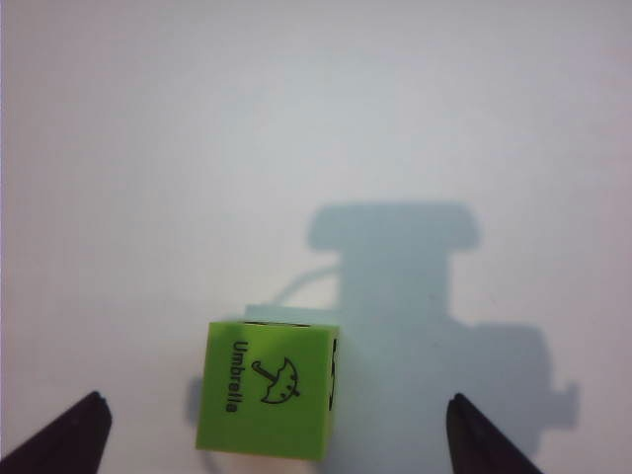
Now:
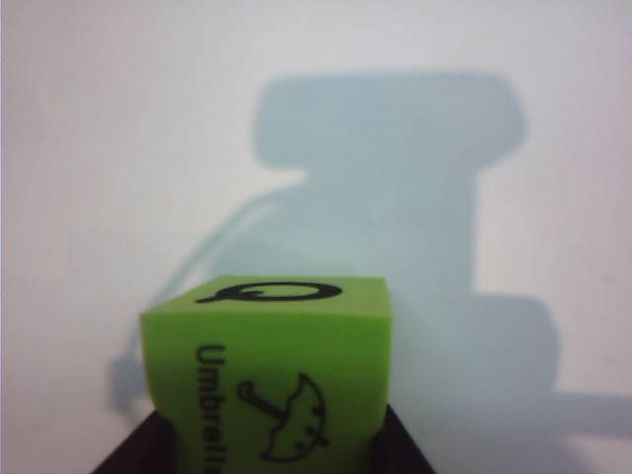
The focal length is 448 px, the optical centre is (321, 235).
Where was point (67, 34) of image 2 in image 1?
[119, 157]
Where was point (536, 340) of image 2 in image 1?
[393, 337]
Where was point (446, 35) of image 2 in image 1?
[336, 162]
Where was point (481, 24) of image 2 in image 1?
[355, 156]
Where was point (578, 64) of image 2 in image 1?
[407, 178]
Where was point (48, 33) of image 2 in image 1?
[107, 156]
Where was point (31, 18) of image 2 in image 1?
[96, 147]
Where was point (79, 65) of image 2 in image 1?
[124, 175]
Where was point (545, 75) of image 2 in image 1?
[390, 184]
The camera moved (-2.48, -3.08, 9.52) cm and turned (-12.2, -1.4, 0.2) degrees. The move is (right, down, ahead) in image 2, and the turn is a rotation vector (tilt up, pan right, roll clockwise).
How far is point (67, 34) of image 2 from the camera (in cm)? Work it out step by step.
Same point in image 1: (119, 157)
Lens distortion: small
Without the rotation = (119, 157) rotated by (12.2, 1.4, -0.2) degrees = (120, 56)
Parallax in x = 120 - 67 = 53 px
Pixels from centre = 120 - 321 = -201 px
Depth = (focal length · move right - pixels from centre · move ahead) / parallax = (448 · (-2.48) - (-201) · 9.52) / 53 = (-1111.04 - (-1913.52)) / 53 = 802.48 / 53 = 15.1 cm
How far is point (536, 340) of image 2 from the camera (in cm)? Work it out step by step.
Same point in image 1: (393, 337)
Lens distortion: small
Without the rotation = (393, 337) rotated by (12.2, 1.4, -0.2) degrees = (403, 240)
Parallax in x = 403 - 536 = -133 px
Pixels from centre = 403 - 321 = 82 px
Depth = (focal length · move right - pixels from centre · move ahead) / parallax = (448 · (-2.48) - 82 · 9.52) / (-133) = (-1111.04 - 780.64) / (-133) = -1891.68 / (-133) = 14.2 cm
